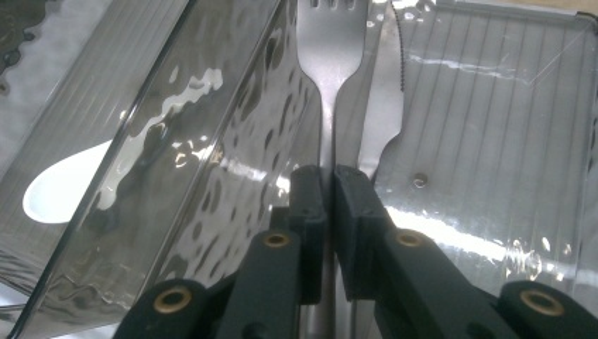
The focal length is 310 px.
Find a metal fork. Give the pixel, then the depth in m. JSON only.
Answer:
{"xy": [332, 48], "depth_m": 0.108}

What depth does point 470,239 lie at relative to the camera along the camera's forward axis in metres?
0.151

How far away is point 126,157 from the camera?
0.116m

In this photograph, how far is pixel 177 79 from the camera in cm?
13.2

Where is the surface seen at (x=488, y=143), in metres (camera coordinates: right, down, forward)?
(0.104, -0.015, 0.166)

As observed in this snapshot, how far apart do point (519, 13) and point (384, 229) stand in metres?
0.195

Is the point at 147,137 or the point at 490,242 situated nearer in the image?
the point at 147,137

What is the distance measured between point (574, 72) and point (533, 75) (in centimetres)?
2.0

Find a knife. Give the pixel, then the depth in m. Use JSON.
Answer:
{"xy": [387, 106], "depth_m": 0.183}

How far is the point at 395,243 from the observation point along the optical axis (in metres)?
0.068

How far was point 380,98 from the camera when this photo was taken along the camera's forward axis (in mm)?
185

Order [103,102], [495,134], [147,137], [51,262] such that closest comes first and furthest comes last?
1. [51,262]
2. [147,137]
3. [495,134]
4. [103,102]

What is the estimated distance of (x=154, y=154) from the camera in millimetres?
131

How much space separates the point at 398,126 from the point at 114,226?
0.493ft

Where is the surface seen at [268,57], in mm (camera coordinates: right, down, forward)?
(-12, -45, 121)

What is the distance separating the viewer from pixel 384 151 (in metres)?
0.174

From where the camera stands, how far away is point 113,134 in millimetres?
205

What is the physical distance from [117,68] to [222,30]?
4.69 inches

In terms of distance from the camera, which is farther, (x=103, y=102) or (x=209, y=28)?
(x=103, y=102)
